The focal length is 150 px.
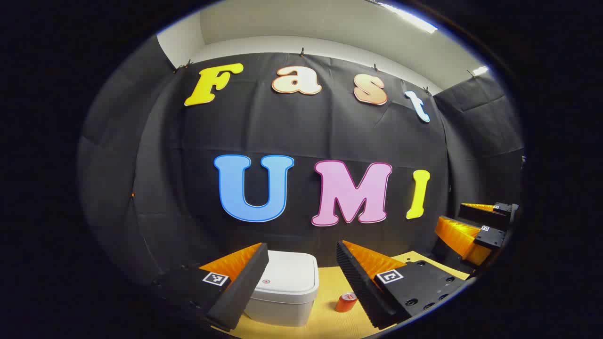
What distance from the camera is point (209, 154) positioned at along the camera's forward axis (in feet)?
1.833

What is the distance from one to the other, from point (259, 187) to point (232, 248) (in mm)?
385

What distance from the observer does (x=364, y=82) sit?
0.614 meters

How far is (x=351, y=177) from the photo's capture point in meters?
0.600

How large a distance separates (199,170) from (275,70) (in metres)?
0.660

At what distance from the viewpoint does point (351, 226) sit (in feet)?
2.006

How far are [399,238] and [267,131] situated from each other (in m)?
0.907

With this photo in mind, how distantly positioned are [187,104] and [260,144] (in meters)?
0.505

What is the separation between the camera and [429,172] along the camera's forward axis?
2.029 feet

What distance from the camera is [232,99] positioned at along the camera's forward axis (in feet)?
1.853

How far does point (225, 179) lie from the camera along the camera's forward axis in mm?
564

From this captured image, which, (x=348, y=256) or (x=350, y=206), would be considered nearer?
(x=348, y=256)

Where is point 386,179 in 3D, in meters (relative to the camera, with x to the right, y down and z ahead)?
(0.391, 0.031, 0.606)

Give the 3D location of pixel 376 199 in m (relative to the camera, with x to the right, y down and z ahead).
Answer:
(0.338, 0.134, 0.605)

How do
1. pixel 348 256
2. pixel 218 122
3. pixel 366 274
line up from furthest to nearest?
pixel 218 122 > pixel 348 256 > pixel 366 274

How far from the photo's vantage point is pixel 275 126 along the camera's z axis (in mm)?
586

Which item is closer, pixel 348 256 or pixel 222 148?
pixel 348 256

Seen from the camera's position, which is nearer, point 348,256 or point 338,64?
point 348,256

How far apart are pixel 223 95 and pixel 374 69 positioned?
2.868ft

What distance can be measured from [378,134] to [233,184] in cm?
67.8

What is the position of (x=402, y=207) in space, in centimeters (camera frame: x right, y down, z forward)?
(51.1, 19.3, 61.6)

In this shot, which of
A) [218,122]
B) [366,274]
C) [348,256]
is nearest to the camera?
[366,274]

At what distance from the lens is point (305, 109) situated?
595mm
